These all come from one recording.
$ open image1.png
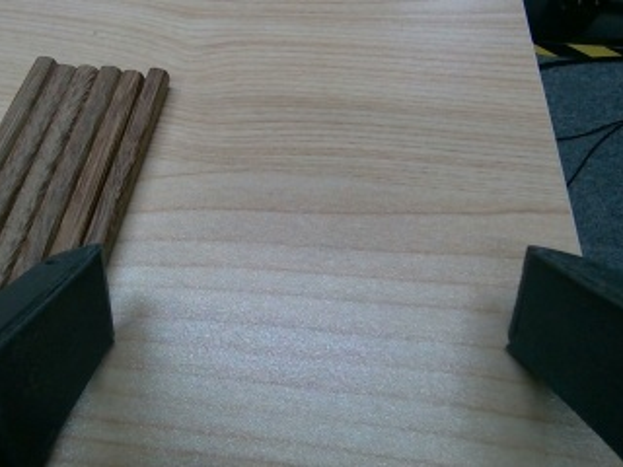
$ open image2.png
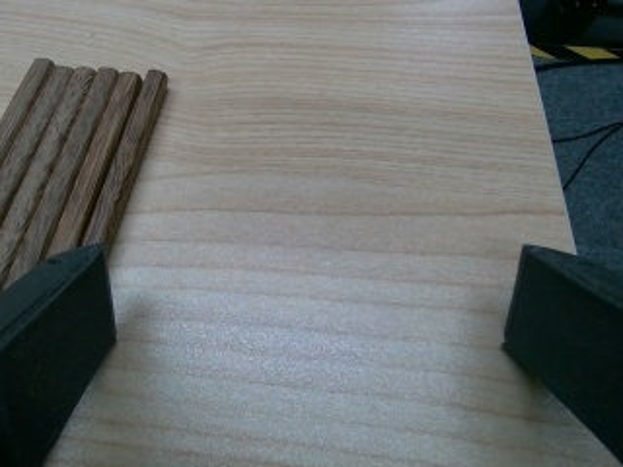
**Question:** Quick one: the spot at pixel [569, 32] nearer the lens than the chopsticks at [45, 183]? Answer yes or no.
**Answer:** No

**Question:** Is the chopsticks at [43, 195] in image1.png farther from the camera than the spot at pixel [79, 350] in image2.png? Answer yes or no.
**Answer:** Yes

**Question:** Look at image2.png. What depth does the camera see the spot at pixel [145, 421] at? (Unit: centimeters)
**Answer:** 8.6 cm

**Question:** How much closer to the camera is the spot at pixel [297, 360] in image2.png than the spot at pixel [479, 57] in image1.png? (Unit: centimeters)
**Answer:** 4.9 cm

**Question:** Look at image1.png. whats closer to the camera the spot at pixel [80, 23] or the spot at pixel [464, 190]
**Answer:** The spot at pixel [464, 190]

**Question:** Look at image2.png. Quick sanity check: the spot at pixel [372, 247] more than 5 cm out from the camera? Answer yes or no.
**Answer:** Yes

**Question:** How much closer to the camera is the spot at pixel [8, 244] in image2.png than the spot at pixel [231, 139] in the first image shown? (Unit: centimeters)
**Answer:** 2.7 cm

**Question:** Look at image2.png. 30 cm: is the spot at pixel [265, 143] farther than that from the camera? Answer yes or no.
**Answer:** No

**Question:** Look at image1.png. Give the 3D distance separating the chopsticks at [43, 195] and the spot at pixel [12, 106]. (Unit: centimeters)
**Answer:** 3.5 cm

